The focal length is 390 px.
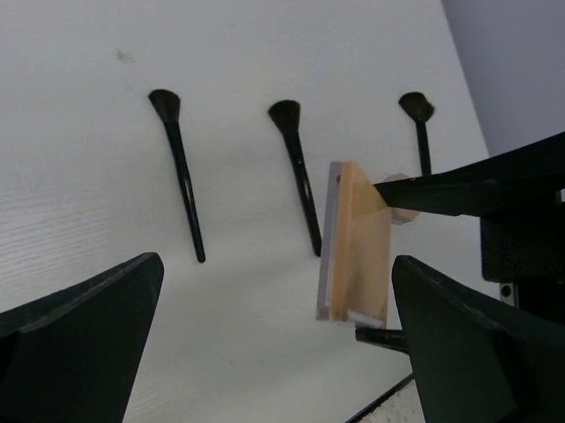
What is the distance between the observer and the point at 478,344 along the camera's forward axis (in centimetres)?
8.1

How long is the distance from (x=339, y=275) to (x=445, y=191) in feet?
0.25

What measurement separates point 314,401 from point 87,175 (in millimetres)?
322

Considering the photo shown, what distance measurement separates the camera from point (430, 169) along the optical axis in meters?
0.60

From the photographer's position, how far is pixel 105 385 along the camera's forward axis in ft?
0.34

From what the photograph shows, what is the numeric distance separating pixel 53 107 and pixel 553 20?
2.506 feet

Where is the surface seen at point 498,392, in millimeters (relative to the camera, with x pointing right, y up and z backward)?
(41, -34, -73)

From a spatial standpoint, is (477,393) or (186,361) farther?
(186,361)

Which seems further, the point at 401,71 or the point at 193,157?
the point at 401,71

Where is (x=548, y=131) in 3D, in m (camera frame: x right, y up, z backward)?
(0.478, 0.145, -0.689)

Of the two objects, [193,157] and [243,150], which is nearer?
[193,157]

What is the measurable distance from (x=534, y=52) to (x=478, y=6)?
0.476 feet

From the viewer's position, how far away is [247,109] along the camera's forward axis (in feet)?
1.47

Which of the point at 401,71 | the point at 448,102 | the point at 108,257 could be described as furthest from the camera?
the point at 448,102

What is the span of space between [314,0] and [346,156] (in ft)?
0.74

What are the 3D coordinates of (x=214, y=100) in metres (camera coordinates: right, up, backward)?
(-0.073, 0.119, -0.427)

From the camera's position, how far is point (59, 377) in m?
0.09

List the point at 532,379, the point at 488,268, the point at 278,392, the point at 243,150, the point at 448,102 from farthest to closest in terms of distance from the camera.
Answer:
1. the point at 448,102
2. the point at 243,150
3. the point at 278,392
4. the point at 488,268
5. the point at 532,379

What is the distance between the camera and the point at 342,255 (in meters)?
0.16

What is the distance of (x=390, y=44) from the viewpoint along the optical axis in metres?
0.62

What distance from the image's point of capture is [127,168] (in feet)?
1.19

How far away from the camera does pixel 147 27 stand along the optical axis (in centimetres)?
40.1

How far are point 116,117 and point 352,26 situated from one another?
38.0 centimetres
